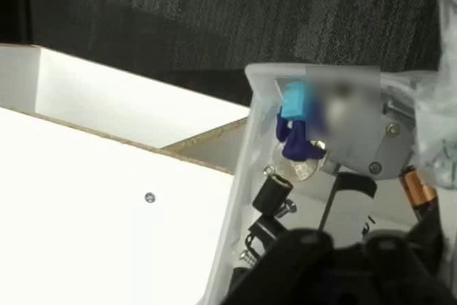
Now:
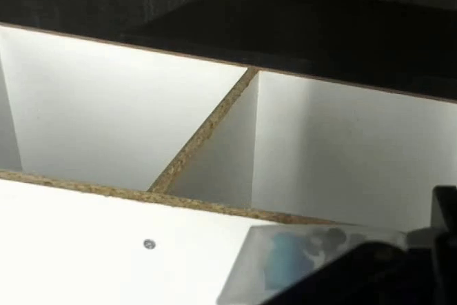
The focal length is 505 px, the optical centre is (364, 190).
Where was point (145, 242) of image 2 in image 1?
[146, 195]
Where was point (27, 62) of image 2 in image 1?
[62, 84]
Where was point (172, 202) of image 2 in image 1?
[181, 158]
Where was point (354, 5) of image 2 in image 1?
hidden
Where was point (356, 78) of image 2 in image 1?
hidden
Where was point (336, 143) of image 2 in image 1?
hidden
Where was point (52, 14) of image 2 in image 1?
hidden
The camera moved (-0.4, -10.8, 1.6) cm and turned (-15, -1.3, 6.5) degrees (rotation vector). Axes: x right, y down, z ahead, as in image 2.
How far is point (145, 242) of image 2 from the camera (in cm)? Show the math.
In image 1: (146, 195)
Lens distortion: small
With the camera's turn undone = (146, 195) rotated by (15, 1.3, -6.5) degrees = (148, 86)
Parallax in y = 86 - 242 = -156 px
Pixels from centre = 86 - 190 = -104 px
Depth = (focal length * move down - pixels from centre * move ahead) / parallax = (505 * (-10.8) - (-104) * 1.6) / (-156) = (-5454 - (-166.4)) / (-156) = -5287.6 / (-156) = 33.9 cm
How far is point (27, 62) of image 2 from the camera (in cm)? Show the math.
In image 1: (62, 84)
Lens distortion: small
With the camera's turn undone = (62, 84) rotated by (15, 1.3, -6.5) degrees = (34, -24)
Parallax in y = -24 - 62 = -86 px
Pixels from centre = -24 - 190 = -214 px
Depth = (focal length * move down - pixels from centre * move ahead) / parallax = (505 * (-10.8) - (-214) * 1.6) / (-86) = (-5454 - (-342.4)) / (-86) = -5111.6 / (-86) = 59.4 cm
